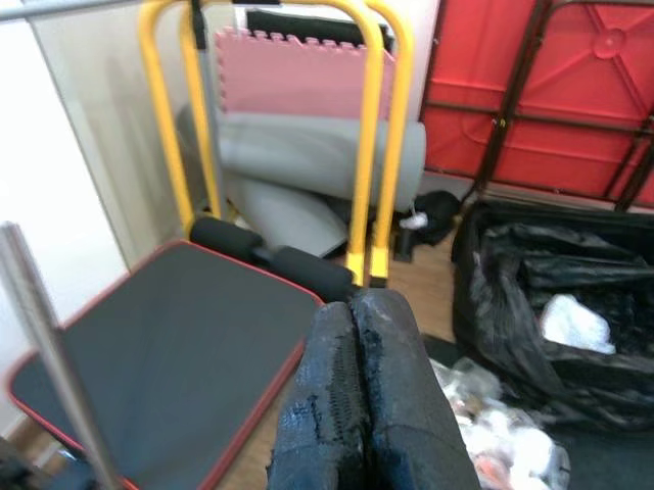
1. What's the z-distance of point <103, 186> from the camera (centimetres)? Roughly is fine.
Maybe 95 cm.
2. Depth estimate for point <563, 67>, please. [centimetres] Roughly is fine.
Close to 110 cm.
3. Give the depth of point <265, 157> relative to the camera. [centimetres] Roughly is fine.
It's 111 cm away.
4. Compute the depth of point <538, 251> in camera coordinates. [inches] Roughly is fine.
I'd estimate 41 in.
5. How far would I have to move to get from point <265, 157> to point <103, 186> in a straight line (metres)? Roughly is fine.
0.40 m or so.
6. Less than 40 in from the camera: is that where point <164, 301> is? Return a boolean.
true
